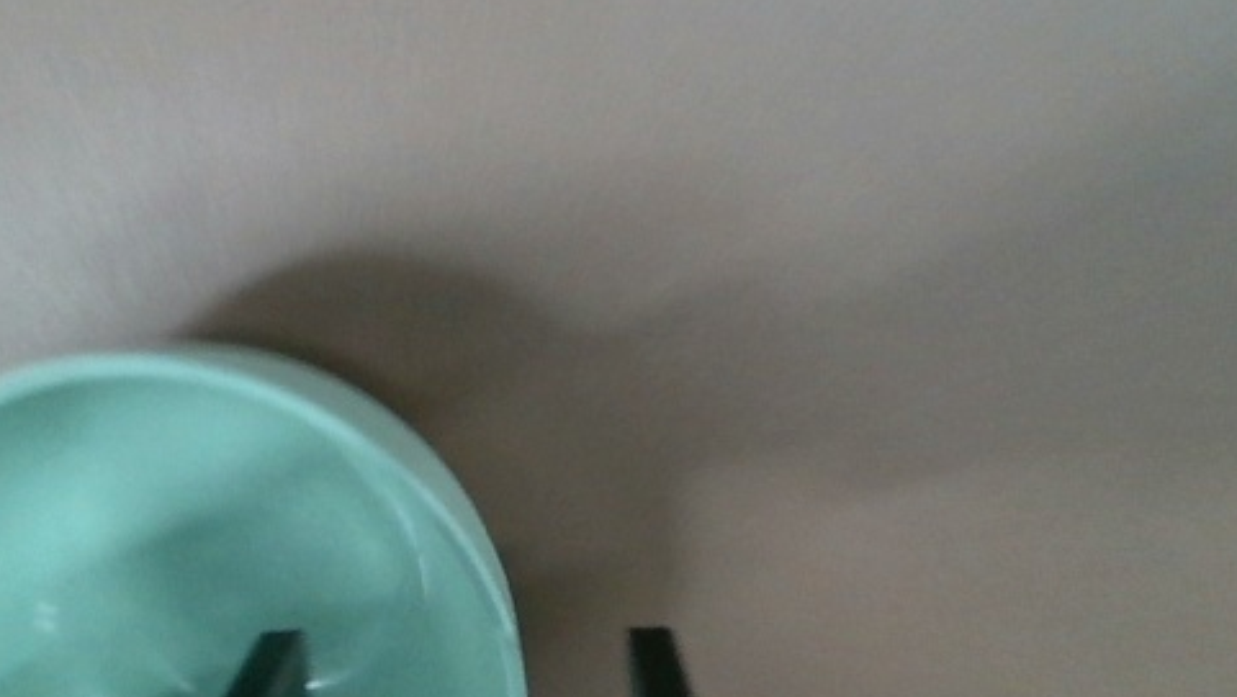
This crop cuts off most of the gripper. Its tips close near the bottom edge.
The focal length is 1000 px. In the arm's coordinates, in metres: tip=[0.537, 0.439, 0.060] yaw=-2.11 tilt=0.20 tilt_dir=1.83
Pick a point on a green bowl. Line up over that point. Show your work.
Green bowl: pixel (91, 587)
Spot straight below the gripper: (491, 595)
Error right in the image ≈ -0.085 m
Error up in the image ≈ -0.008 m
Image right, in the arm's axes = (cos(yaw), sin(yaw)) = (cos(-2.11), sin(-2.11)) = (-0.513, -0.858)
Image up, in the arm's axes = (-sin(yaw), cos(yaw)) = (0.858, -0.513)
Move = error right × image right + error up × image up = -0.085 × (-0.513, -0.858) + (-0.008) × (0.858, -0.513) = (0.037, 0.077) m
Goal = tip + move = (0.537, 0.439) + (0.037, 0.077) = (0.574, 0.516) m
Distance to move = √(0.037² + 0.077²) = 0.085 m
Lined up before moving (within 0.02 m)? 0.085 ≥ 0.02, so no
